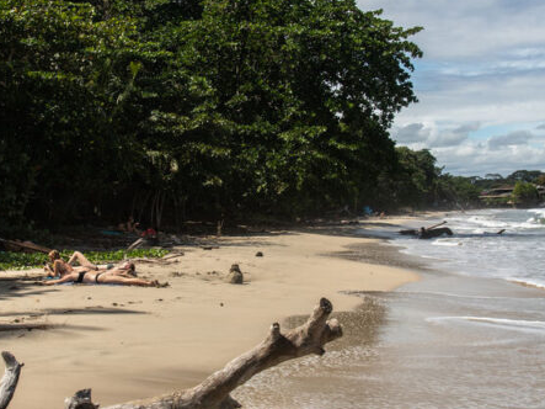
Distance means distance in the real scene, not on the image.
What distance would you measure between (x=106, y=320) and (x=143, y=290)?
97.1 inches

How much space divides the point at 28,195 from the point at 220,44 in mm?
13937

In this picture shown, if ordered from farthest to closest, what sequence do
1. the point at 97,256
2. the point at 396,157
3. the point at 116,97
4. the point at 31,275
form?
1. the point at 396,157
2. the point at 116,97
3. the point at 97,256
4. the point at 31,275

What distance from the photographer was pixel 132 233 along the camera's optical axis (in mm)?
20423

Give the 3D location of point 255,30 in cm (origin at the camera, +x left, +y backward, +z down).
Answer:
(69, -2796, -675)

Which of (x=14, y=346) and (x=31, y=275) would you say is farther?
(x=31, y=275)

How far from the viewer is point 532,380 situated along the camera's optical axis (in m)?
5.59

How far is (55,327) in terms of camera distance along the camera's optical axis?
648cm

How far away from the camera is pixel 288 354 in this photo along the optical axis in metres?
2.74

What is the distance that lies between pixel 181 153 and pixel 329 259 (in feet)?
21.5

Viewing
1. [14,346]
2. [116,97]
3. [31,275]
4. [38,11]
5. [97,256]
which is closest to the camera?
[14,346]

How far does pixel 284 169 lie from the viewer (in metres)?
26.3

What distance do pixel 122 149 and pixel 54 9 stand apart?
4.04m

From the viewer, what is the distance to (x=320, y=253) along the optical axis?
18858 millimetres

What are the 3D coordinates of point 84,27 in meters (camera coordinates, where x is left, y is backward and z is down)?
(4.64, -17.61, -4.35)

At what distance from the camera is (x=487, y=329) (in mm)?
7876

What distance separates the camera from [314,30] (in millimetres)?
30042

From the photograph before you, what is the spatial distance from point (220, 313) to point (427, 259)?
11313 mm

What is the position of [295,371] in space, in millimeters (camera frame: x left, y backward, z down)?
(-183, -5734, 1335)

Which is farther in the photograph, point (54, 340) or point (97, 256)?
point (97, 256)

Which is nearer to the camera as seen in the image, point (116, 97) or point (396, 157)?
point (116, 97)

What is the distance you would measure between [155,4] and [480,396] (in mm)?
27733

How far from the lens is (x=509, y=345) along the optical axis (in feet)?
22.8
